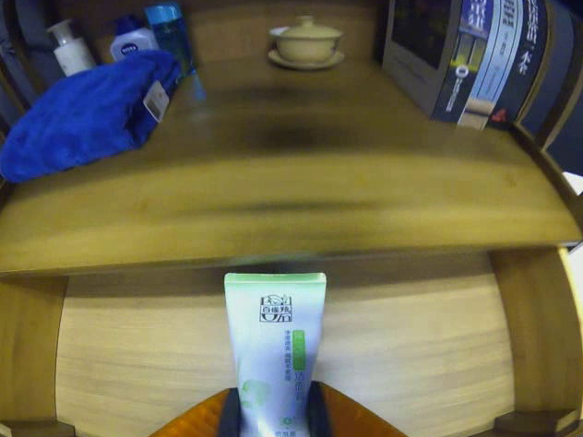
Input: the depth at the countertop located at (275, 198)?
A. 13.3 centimeters B. 5.9 centimeters C. 19.9 centimeters D. 8.9 centimeters
Output: C.
Input: the depth at the saucer located at (306, 64)?
A. 31.5 centimeters B. 68.1 centimeters C. 14.5 centimeters
Output: A.
Input: the depth at the blue towel located at (81, 119)?
A. 34.4 centimeters B. 20.1 centimeters
Output: B.
